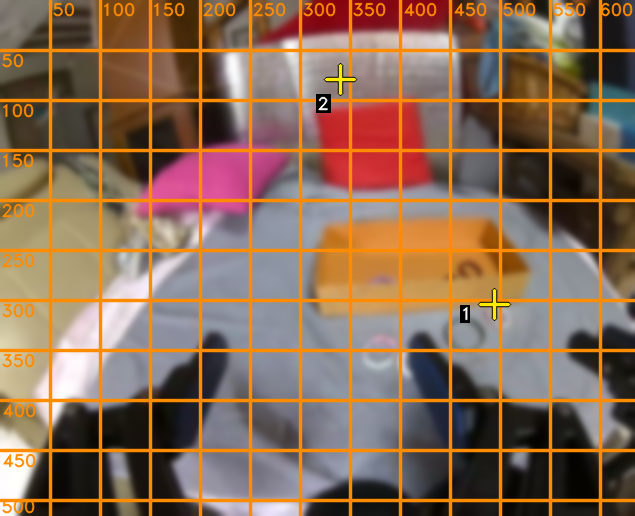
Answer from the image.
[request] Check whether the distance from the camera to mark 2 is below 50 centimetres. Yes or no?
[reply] No
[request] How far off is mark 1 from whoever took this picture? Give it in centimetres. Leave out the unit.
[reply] 42.1
